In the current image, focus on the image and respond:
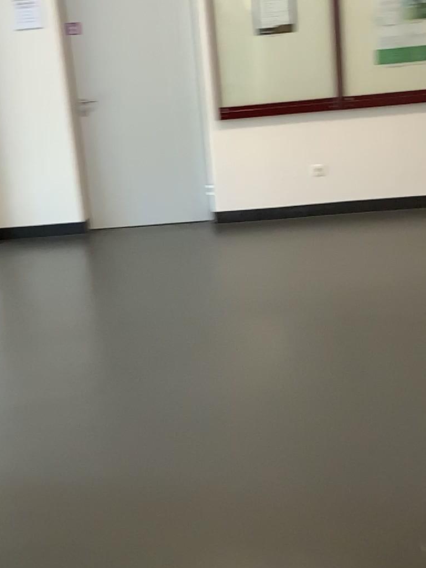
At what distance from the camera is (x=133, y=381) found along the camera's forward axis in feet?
13.1

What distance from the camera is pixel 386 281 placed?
16.4 feet

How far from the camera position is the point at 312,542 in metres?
2.74

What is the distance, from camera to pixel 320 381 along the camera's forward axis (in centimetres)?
383

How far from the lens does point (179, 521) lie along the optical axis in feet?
9.51

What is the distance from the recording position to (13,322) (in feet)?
15.8

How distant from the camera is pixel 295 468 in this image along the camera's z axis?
3164mm

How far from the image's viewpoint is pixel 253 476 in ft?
10.3
